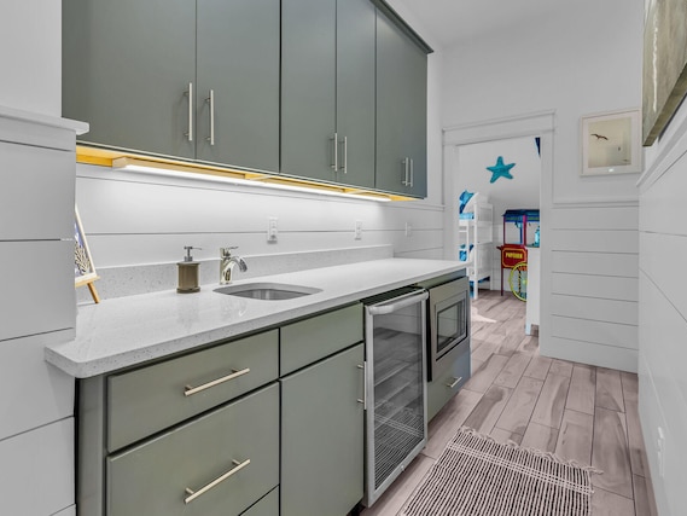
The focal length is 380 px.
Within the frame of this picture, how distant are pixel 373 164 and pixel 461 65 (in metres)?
2.24

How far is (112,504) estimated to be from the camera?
714 millimetres

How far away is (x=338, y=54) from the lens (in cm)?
186

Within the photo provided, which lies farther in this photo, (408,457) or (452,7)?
(452,7)

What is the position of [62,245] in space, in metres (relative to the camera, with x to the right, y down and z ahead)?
(-0.60, -0.03, 0.79)

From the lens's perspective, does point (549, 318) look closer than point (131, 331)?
No

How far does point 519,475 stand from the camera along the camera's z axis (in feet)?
5.80

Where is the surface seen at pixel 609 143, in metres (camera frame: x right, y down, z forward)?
(2.04, -0.88, 3.03)

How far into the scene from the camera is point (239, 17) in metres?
1.33

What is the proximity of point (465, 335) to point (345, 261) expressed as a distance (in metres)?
0.89

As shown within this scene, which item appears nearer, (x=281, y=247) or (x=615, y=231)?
(x=281, y=247)

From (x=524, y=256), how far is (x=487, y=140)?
10.2 ft

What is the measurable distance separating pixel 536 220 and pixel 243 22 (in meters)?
6.22

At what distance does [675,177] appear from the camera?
1105 mm

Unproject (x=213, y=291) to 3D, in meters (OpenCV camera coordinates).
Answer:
(-0.51, 0.13, 1.48)

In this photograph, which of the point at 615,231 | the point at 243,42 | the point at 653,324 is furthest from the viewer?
the point at 615,231

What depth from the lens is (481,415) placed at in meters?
2.32

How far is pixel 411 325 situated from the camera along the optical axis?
5.86 feet

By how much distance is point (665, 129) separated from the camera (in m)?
1.41

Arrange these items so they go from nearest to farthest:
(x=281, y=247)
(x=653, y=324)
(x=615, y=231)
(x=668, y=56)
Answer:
(x=668, y=56)
(x=653, y=324)
(x=281, y=247)
(x=615, y=231)

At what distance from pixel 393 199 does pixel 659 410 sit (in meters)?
1.89

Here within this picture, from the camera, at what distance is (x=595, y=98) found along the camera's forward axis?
3102mm

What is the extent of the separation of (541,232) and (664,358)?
223 centimetres
